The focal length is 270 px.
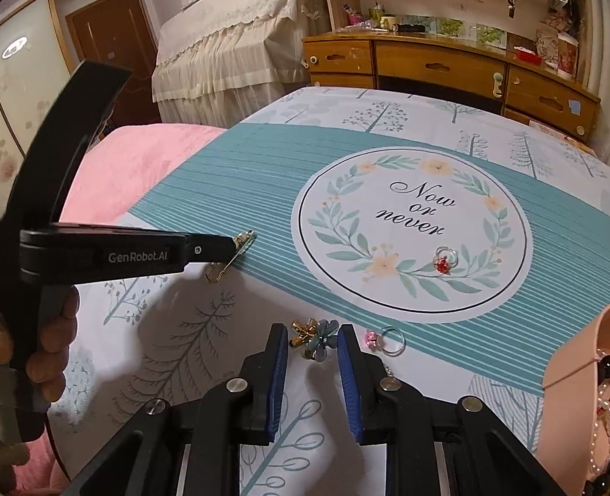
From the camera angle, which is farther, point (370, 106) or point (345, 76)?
point (345, 76)

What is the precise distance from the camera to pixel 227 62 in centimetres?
117.2

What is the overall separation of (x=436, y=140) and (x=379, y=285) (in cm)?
22.1

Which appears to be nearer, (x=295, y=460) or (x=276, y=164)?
(x=295, y=460)

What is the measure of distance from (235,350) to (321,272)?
0.08 m

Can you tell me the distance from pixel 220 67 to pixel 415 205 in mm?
1525

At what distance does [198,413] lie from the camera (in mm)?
60

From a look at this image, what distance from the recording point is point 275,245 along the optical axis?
8.19 inches

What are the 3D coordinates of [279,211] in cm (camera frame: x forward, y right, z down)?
(23.5, -2.2, -3.2)

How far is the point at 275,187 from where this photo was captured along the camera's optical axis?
261 millimetres

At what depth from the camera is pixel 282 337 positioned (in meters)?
0.10

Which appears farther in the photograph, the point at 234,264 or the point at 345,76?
the point at 345,76

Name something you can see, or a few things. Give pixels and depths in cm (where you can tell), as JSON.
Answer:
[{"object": "red stone ring", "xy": [443, 261]}, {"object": "peach jewelry box", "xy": [573, 362]}, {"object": "wooden dresser", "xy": [440, 69], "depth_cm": 72.5}, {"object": "printed tablecloth", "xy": [219, 184], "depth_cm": 29.0}, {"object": "pink stone ring", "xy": [384, 340]}, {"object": "gold pin", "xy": [243, 243], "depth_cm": 21.4}]

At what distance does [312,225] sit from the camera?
215 millimetres

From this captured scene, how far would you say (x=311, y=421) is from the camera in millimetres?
119

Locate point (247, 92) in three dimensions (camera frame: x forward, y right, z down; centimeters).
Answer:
(125.3, -30.9, -83.4)

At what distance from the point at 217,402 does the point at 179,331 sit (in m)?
0.12

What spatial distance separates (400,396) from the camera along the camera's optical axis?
0.07 meters
